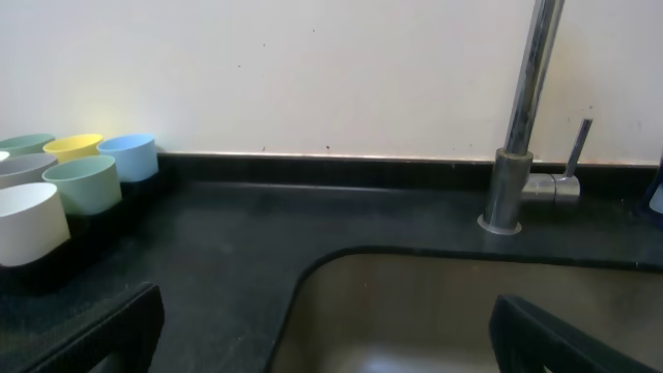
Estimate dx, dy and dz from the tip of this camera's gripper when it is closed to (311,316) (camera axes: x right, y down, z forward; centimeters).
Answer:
(-1.7, 8.5, 20.9)

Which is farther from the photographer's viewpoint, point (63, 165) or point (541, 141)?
point (541, 141)

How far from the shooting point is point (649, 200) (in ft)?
1.36

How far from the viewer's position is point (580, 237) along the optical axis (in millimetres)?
379

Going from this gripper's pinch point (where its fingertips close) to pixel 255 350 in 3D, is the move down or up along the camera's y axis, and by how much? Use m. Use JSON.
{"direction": "down", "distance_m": 0.095}

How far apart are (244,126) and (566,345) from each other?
0.51m

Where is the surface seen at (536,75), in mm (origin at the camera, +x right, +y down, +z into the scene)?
(203, -113, 332)

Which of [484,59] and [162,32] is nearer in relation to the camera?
[484,59]

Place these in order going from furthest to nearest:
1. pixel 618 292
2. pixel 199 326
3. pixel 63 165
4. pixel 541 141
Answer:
pixel 541 141 > pixel 63 165 > pixel 618 292 > pixel 199 326

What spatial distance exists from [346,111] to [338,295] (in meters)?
0.27

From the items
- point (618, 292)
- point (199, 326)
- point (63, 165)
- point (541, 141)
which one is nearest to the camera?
point (199, 326)

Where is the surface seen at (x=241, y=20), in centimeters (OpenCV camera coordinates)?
(-12.0, -23.3, 46.3)

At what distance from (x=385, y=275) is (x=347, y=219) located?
10.4 cm

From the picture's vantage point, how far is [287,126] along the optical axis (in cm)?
51.7

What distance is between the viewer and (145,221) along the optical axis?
1.468ft

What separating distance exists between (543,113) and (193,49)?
49.7 centimetres

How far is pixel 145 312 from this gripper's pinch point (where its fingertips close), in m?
0.05

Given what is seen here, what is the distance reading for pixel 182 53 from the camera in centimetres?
49.5

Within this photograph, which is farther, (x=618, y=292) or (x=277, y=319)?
(x=618, y=292)

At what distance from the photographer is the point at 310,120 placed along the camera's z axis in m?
0.51

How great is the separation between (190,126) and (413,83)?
35.1 cm

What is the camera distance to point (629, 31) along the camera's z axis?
402 mm

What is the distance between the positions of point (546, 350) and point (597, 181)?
493 mm

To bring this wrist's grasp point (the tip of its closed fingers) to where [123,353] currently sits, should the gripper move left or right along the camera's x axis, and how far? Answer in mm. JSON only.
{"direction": "left", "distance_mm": 49}

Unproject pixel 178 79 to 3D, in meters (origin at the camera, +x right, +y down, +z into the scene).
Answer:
(-0.229, -0.168, 0.512)

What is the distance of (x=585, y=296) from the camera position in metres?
0.32

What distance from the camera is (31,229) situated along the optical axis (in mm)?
325
